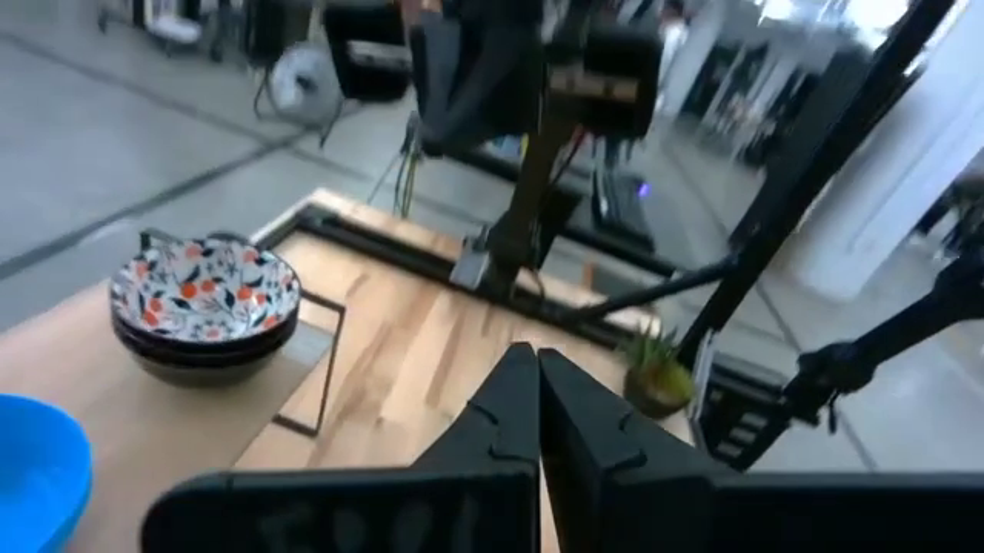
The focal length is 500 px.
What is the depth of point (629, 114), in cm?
29.2
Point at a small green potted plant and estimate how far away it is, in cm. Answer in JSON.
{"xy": [657, 369], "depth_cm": 94.6}
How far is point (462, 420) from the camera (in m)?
0.07
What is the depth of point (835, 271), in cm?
406.7
